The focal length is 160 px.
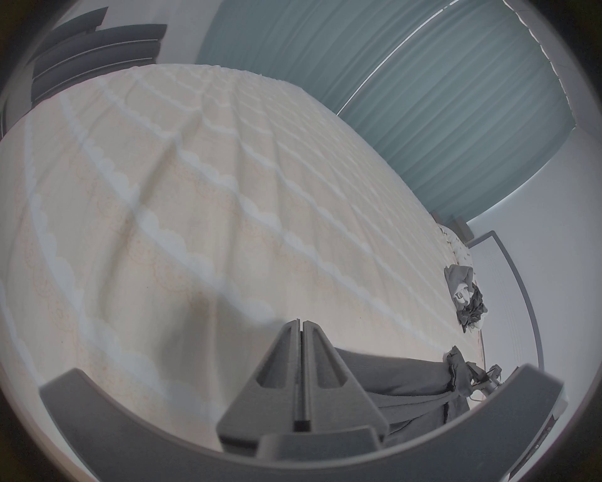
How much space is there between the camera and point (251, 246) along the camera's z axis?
0.447 ft

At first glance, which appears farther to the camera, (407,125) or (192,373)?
(407,125)

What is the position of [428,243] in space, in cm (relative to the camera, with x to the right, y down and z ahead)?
(51.5, 1.0, 54.9)

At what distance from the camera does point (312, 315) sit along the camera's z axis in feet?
0.450

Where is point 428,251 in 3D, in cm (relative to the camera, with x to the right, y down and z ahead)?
(45.9, 3.5, 49.2)

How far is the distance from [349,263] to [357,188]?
0.217m

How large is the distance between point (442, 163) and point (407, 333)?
1.655 meters

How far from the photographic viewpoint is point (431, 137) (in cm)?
98.3

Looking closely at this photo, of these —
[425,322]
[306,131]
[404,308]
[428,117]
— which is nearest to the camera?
[404,308]

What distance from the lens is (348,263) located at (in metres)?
0.199

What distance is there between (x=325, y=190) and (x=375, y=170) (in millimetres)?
438

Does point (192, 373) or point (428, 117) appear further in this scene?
point (428, 117)

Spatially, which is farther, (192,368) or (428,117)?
(428,117)

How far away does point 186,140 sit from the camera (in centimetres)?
14.5

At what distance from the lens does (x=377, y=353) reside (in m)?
0.156

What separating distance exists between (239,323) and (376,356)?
0.159 m

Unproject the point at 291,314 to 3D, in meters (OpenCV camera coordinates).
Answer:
(-0.007, 0.060, 0.127)

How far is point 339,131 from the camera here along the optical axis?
1.909 feet

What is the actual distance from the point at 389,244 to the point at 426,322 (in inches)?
7.18

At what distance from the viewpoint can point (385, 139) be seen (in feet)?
3.725

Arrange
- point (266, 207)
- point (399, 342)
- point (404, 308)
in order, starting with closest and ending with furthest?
1. point (266, 207)
2. point (399, 342)
3. point (404, 308)

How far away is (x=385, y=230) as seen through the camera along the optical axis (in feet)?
1.054

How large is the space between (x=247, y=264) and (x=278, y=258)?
30 millimetres
